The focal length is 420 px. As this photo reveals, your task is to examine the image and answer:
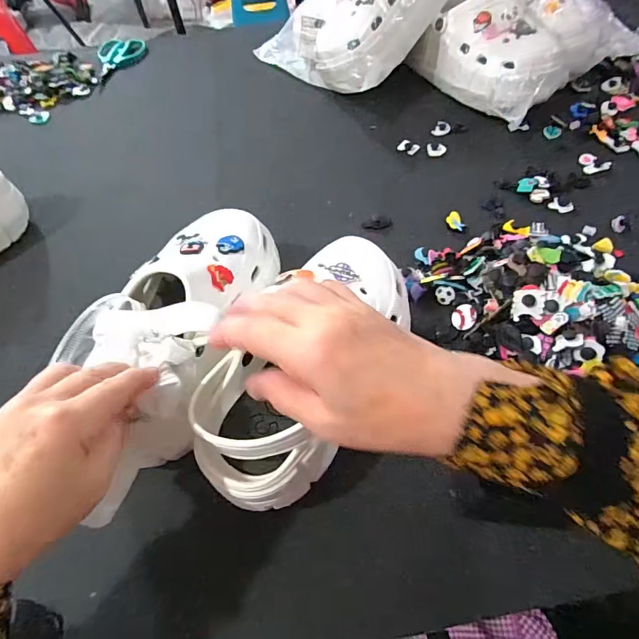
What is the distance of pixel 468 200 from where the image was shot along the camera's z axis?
0.535 metres

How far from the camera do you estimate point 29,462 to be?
0.670 feet

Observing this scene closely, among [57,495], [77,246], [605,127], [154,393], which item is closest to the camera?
[57,495]

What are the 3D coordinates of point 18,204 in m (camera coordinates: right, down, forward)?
(-0.367, -0.139, 0.522)

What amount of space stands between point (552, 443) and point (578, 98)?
2.175ft

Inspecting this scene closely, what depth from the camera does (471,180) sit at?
55.7 centimetres

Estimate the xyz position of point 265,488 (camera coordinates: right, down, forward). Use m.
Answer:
(-0.037, 0.115, 0.281)

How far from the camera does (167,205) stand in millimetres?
588

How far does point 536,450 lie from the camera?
18.3 cm

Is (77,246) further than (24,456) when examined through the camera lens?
Yes

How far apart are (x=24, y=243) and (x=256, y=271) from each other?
330mm

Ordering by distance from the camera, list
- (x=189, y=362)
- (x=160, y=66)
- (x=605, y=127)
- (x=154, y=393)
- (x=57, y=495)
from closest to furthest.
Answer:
(x=57, y=495) → (x=154, y=393) → (x=189, y=362) → (x=605, y=127) → (x=160, y=66)

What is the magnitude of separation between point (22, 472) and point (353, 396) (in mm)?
165

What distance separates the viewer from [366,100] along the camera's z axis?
67.3cm

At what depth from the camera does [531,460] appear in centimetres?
18.4

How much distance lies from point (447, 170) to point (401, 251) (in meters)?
0.166

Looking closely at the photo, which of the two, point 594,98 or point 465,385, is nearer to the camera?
point 465,385

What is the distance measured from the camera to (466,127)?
0.610 meters

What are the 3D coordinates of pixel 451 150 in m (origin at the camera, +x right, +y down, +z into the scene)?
(0.184, -0.234, 0.592)

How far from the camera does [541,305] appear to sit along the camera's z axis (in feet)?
1.324

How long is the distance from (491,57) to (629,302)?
0.393 meters

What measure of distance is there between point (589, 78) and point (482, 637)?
806mm

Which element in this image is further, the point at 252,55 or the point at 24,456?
the point at 252,55
